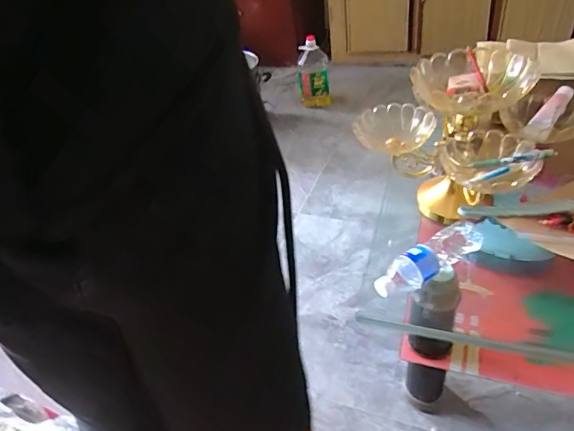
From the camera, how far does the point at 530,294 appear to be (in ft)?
3.18

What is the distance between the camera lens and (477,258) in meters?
1.01

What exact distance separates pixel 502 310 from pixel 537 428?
0.861ft

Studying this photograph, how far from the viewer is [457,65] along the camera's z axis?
82.8 centimetres

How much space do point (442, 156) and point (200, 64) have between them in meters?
0.61

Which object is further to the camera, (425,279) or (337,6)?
(337,6)

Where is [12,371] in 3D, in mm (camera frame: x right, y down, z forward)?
(-936, 530, 1481)

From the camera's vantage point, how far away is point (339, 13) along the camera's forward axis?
2.38 metres

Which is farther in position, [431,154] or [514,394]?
[514,394]

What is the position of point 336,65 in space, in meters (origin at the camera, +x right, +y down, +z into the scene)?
(0.277, -0.850, 2.461)

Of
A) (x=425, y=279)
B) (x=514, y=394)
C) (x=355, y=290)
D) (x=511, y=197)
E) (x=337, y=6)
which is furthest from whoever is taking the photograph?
(x=337, y=6)

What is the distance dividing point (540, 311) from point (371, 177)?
808mm

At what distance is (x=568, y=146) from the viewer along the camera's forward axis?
0.81 m

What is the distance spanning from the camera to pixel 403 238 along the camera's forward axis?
1.39 meters

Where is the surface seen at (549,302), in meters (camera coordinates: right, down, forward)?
(0.574, 0.189, 0.949)

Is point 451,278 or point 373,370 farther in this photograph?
point 373,370

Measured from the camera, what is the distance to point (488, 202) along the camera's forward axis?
2.590 ft

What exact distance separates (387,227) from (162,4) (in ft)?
4.33

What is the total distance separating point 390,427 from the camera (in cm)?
101.6

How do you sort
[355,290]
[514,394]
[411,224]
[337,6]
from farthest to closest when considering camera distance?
[337,6] → [411,224] → [355,290] → [514,394]

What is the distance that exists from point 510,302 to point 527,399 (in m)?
0.24

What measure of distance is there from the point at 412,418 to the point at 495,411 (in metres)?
0.19

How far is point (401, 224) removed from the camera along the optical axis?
57.61 inches
